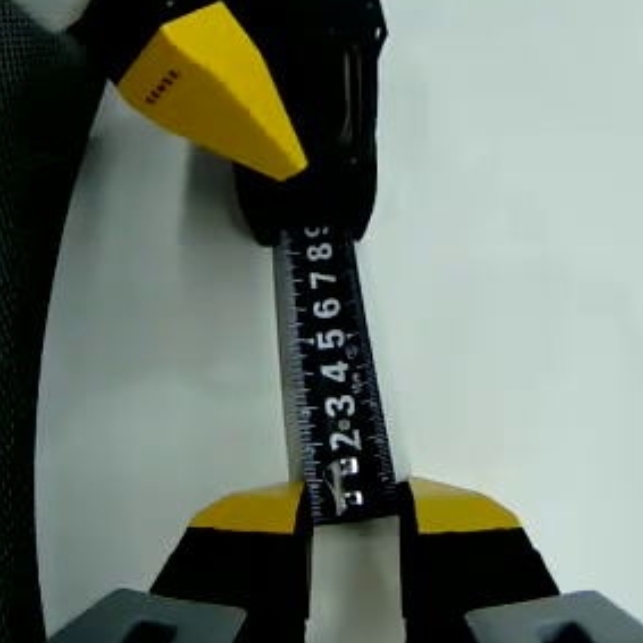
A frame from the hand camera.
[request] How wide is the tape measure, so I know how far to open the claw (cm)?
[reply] 2.6 cm.
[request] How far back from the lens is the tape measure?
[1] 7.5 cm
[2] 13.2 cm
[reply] [2]
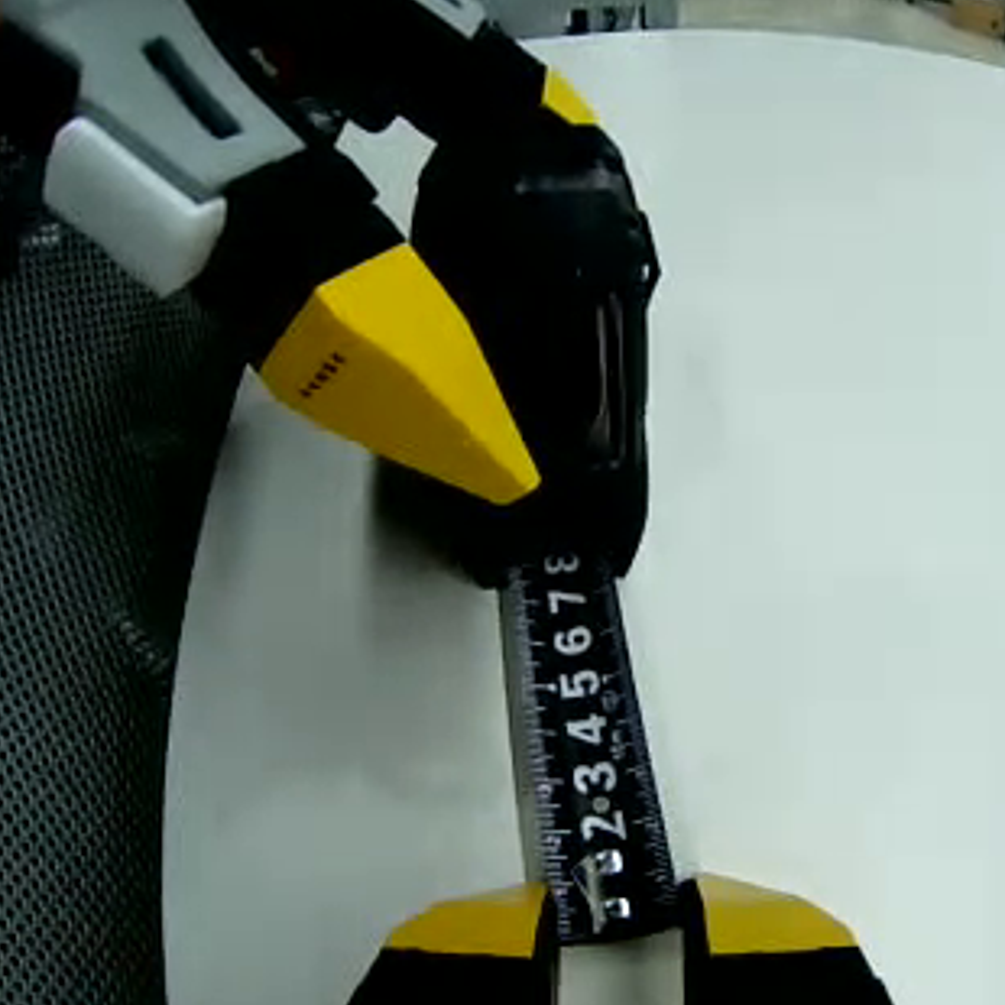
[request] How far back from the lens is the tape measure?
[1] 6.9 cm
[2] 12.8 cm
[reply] [2]
